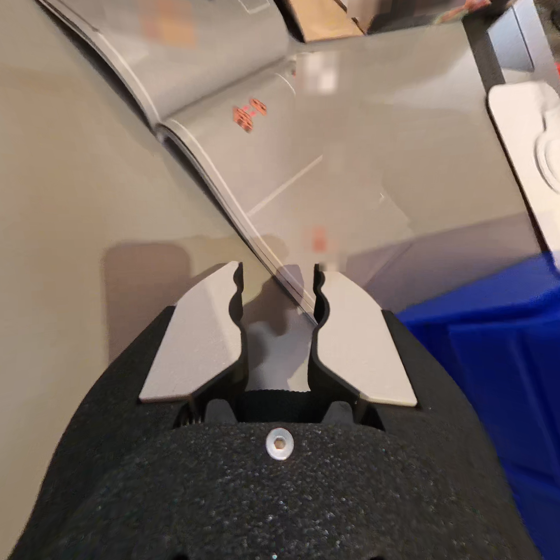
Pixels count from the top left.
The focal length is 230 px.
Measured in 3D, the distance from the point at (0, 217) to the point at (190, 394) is one hundred fifty-six millimetres.
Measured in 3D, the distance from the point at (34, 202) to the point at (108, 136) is fifty-eight millimetres.
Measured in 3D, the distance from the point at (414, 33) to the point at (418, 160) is one hundred fifty-five millimetres.
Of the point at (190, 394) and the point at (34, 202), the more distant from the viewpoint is the point at (34, 202).
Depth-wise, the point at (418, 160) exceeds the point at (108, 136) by eighty-four millimetres.
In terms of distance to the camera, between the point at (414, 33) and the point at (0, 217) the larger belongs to the point at (414, 33).
